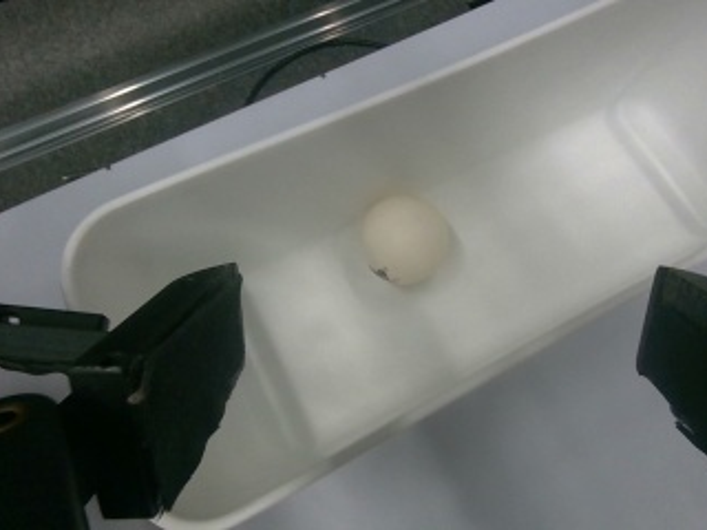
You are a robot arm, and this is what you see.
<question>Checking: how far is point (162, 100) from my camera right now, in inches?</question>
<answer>41.3 inches</answer>
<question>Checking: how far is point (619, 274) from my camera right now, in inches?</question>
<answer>8.9 inches</answer>
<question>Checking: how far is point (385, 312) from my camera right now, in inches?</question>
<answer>9.1 inches</answer>
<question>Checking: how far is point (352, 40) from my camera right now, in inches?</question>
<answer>41.9 inches</answer>
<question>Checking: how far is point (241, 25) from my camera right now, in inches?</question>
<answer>42.3 inches</answer>
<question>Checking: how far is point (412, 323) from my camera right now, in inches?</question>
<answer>9.0 inches</answer>
